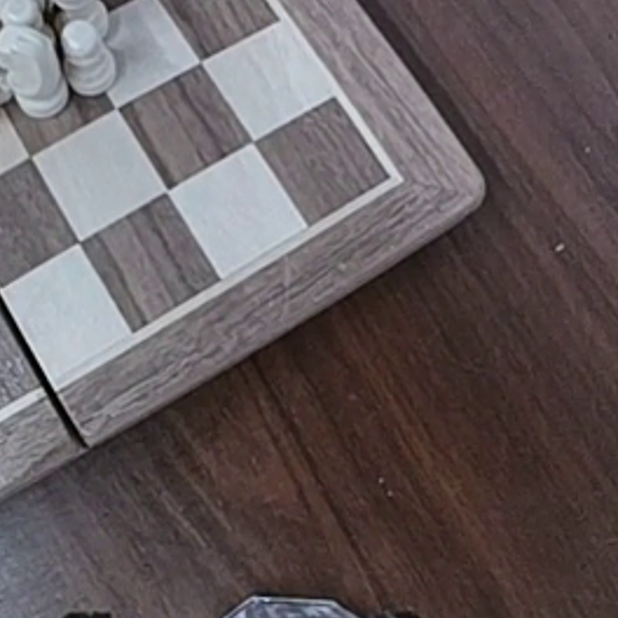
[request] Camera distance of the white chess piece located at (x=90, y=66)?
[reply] ~226 mm.
